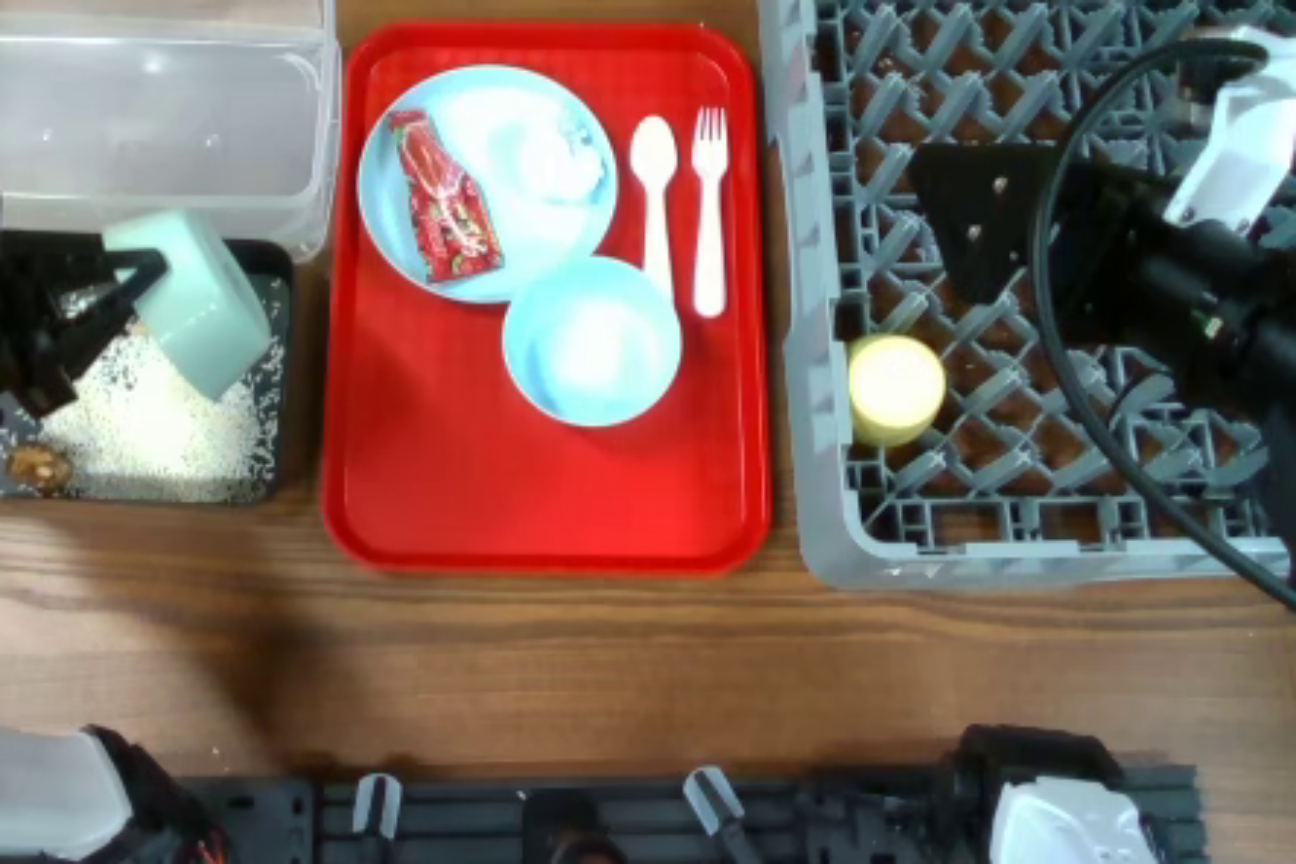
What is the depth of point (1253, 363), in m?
0.47
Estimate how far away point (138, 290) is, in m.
0.72
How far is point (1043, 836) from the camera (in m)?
0.64
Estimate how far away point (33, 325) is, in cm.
69.1
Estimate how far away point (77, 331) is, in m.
0.70
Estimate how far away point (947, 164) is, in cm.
55.3
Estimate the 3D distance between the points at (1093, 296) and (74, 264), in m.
0.50
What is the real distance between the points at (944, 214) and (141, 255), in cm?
42.1
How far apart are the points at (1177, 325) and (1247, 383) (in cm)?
3.3
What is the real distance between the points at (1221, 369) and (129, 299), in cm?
52.0
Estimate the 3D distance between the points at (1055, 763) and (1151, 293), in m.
0.30
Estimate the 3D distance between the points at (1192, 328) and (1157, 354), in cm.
2.3
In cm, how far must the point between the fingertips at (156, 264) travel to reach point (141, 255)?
0.9
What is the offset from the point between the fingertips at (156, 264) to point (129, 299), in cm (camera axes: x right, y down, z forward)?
-1.0, 2.0, -1.6
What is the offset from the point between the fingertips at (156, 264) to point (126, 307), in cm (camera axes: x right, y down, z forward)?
-1.2, 2.4, -1.3
